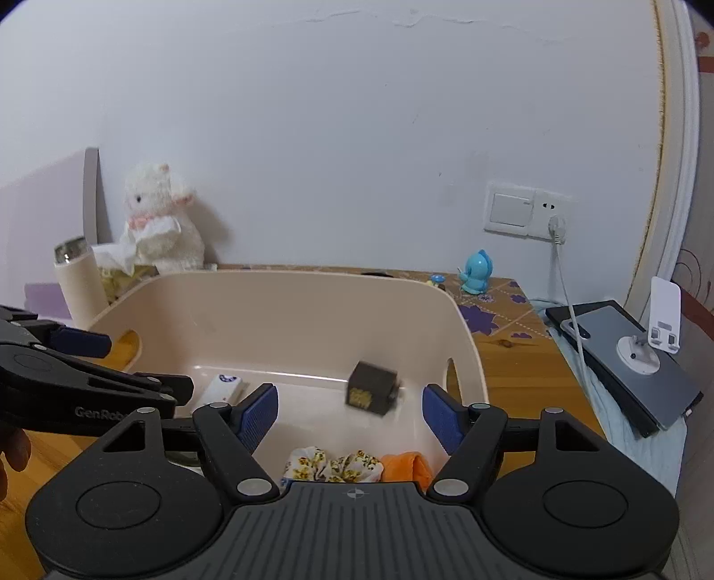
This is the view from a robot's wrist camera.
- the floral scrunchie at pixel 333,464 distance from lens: 9.4 inches
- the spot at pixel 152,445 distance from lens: 2.5 inches
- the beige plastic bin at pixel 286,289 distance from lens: 12.0 inches
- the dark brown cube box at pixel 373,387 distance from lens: 11.8 inches
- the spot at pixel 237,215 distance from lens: 22.6 inches
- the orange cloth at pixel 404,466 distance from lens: 9.1 inches
